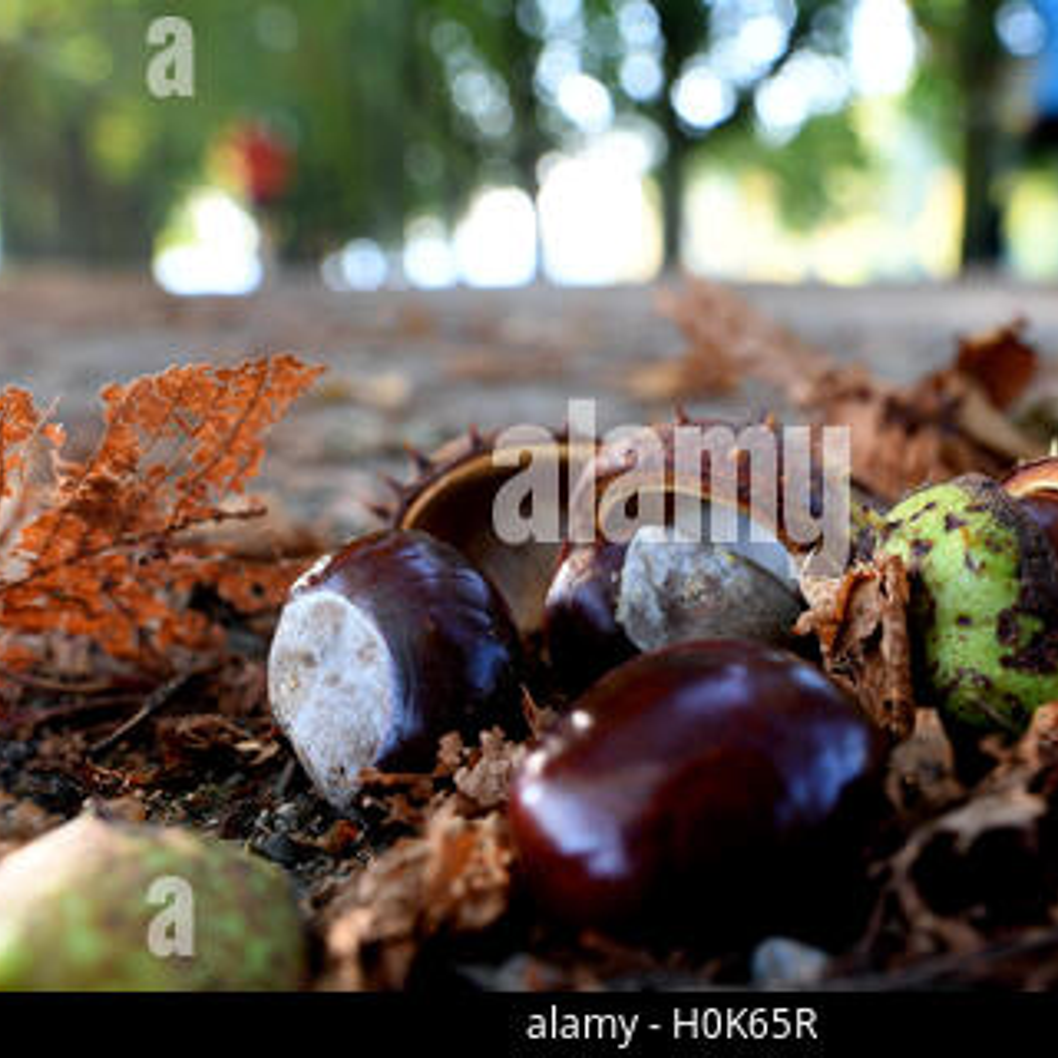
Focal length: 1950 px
the point at 983,814 further than 4 inches from cam
Write 1 for yes and 0 for no. Answer: 1
For this image, determine the depth of the horse chestnut at 695,795. In inches, please. Answer: approx. 7.9 inches
So which is further, the point at 4,467 or the point at 910,805? Answer: the point at 4,467
Please determine how far apart the split chestnut husk at 1049,583 and the horse chestnut at 695,795 are. In inches, please. Answer: approx. 2.0 inches
